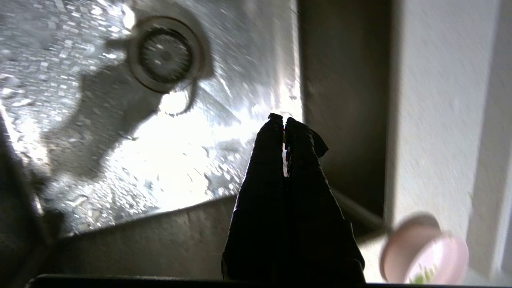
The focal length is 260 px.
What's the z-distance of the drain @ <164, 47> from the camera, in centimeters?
Estimated at 40.5 cm.
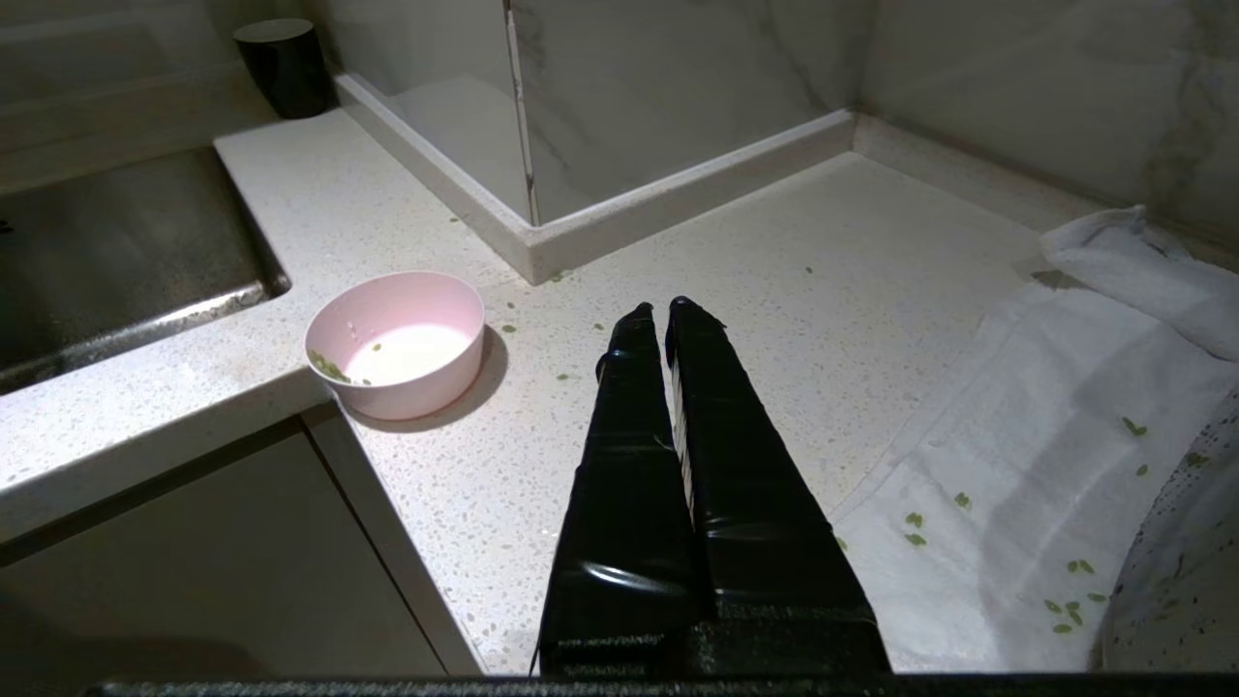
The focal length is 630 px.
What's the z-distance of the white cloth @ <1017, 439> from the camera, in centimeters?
Estimated at 39.2 cm.
